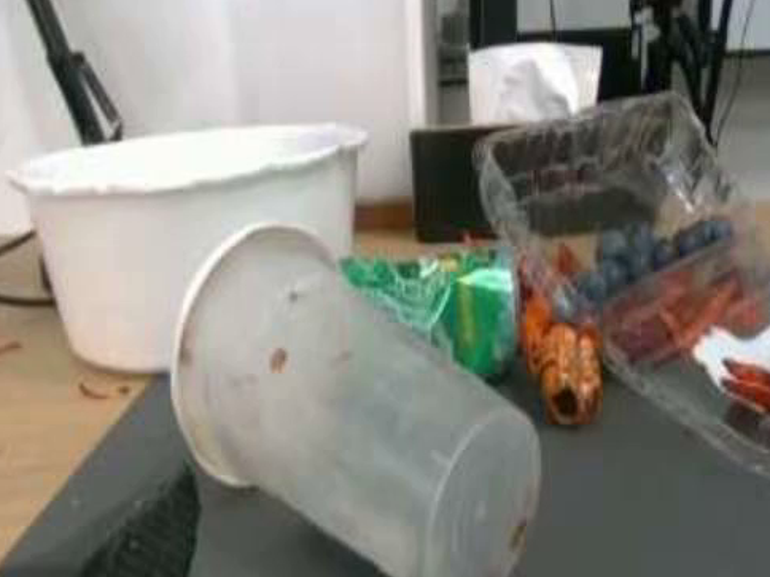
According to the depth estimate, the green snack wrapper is 41.3cm from the camera.
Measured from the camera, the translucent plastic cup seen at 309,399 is 27.4cm away.
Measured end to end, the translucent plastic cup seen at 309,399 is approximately 15.2cm.
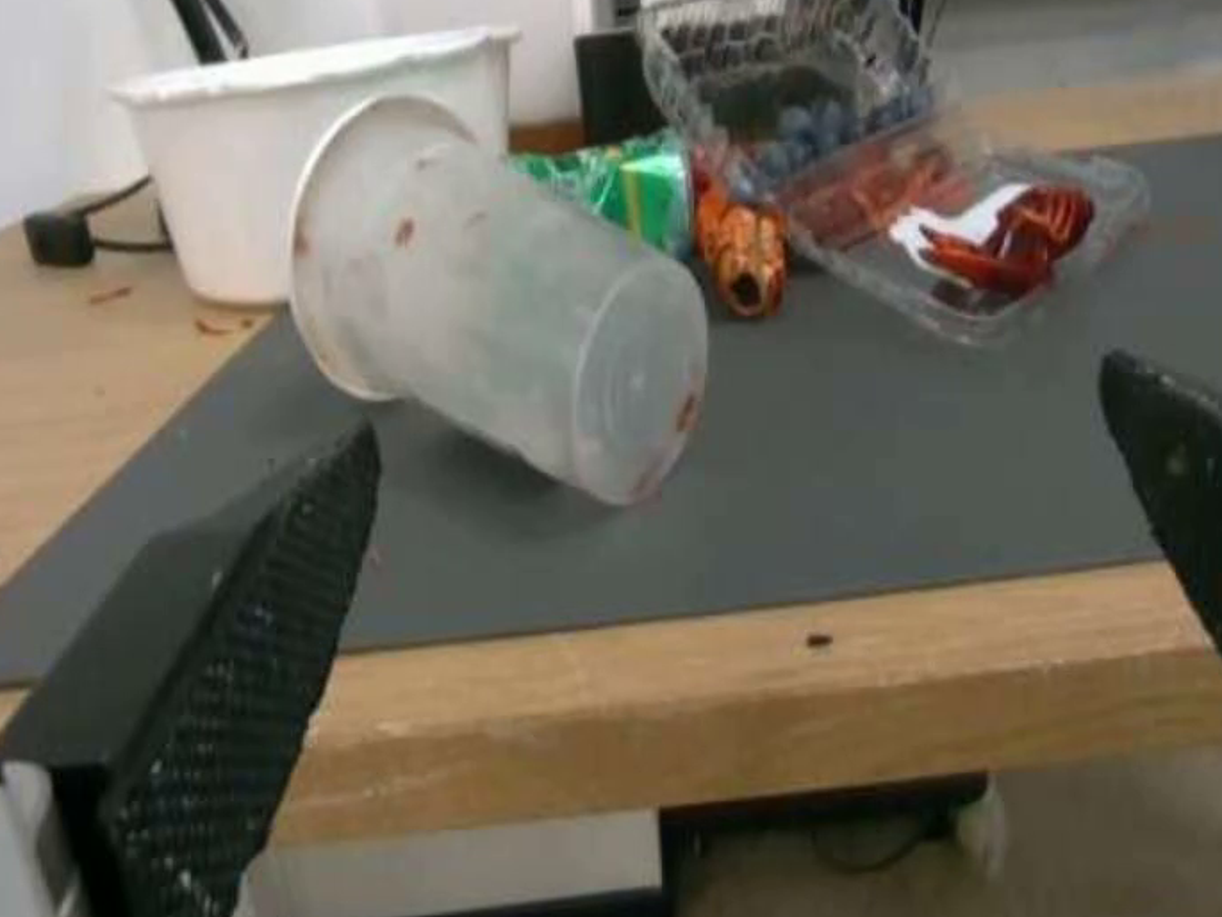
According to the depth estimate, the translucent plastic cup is 26.0cm from the camera.
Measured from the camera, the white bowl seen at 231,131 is 42.1cm away.
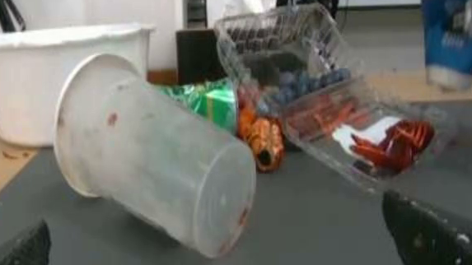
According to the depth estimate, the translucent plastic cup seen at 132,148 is 25.6cm from the camera.
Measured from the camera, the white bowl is 41.8cm away.
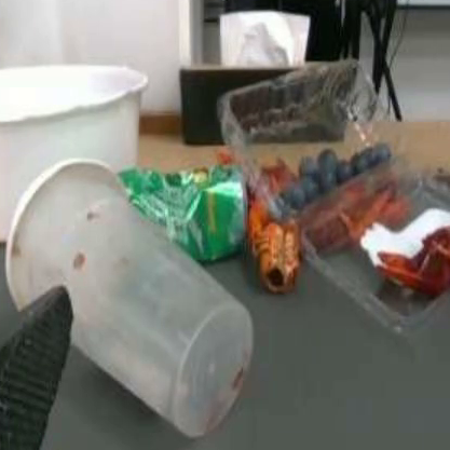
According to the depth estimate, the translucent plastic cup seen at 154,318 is 26.0cm from the camera.
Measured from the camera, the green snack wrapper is 41.6cm away.
